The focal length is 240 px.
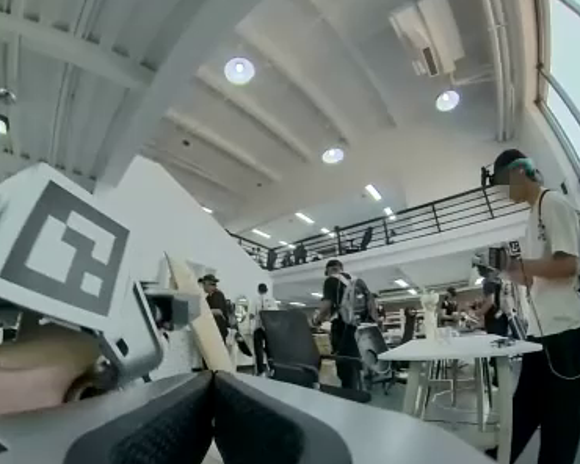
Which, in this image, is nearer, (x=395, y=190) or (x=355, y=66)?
(x=355, y=66)

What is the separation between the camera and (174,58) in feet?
3.939

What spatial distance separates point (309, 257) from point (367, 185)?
265.7 cm

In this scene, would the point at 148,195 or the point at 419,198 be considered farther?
the point at 419,198

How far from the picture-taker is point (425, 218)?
5.670 meters

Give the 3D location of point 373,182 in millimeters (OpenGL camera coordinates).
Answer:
(2207, 1289, -6365)

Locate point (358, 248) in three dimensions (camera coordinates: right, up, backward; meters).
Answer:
(1.856, -0.424, -6.601)

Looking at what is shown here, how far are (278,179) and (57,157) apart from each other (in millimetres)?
6454

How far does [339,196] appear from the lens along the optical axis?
22.019 feet

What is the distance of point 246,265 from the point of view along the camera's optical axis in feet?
16.434

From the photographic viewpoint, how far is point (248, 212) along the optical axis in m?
8.247

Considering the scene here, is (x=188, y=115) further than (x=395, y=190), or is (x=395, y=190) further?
(x=395, y=190)

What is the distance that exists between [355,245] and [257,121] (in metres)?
4.149

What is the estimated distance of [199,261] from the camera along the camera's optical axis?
12.476 feet

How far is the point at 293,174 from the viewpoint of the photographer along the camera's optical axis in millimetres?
7610

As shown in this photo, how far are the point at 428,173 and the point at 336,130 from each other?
252.7 cm

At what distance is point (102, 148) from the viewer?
6.427 feet

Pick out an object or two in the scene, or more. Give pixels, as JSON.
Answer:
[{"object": "toothbrush", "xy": [204, 328]}]
